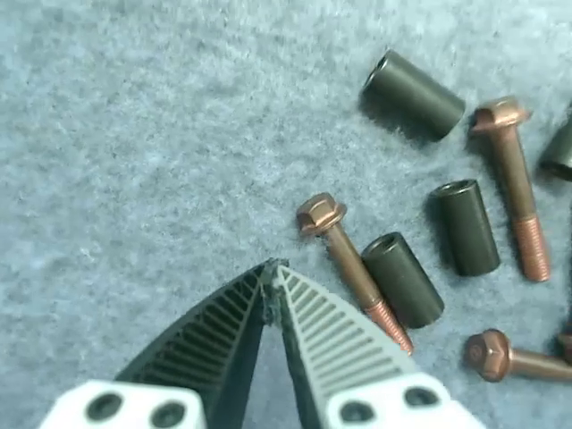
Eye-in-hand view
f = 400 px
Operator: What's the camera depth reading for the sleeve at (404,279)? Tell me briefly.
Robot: Estimated at 15.0 centimeters.
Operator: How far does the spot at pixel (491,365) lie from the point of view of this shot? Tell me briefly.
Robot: Roughly 15.5 centimeters.
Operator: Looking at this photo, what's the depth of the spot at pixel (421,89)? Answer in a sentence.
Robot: I'd estimate 14.1 centimeters.
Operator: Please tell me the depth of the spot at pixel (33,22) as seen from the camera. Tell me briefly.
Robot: Roughly 14.5 centimeters.
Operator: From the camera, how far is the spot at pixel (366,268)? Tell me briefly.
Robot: Looks like 15.6 centimeters.
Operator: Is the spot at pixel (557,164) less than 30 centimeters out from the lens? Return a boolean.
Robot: True
